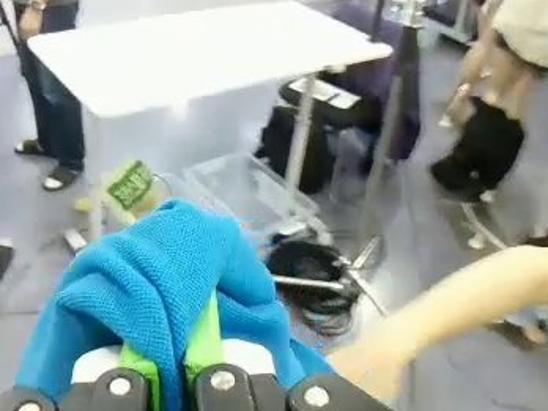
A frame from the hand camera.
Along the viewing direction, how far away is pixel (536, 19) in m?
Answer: 2.34 m
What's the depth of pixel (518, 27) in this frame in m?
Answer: 2.42 m
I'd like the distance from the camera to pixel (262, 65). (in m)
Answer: 1.80 m
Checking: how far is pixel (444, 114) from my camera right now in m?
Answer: 3.65 m
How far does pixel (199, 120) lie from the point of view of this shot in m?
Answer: 3.23 m
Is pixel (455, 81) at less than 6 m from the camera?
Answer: Yes
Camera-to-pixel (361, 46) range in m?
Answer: 2.07 m
